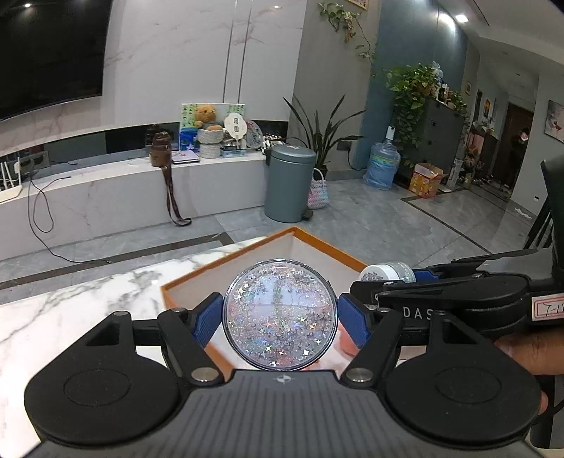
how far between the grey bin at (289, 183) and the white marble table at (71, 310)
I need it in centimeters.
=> 117.4 cm
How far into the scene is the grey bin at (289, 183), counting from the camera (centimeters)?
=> 134.5 cm
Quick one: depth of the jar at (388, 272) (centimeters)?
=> 18.0 cm
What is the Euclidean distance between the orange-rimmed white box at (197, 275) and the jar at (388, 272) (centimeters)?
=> 18.9 cm
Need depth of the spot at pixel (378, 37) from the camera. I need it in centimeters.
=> 163.3 cm
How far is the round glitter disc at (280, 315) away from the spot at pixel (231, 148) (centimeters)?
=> 141.0 cm
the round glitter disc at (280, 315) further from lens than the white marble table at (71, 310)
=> no
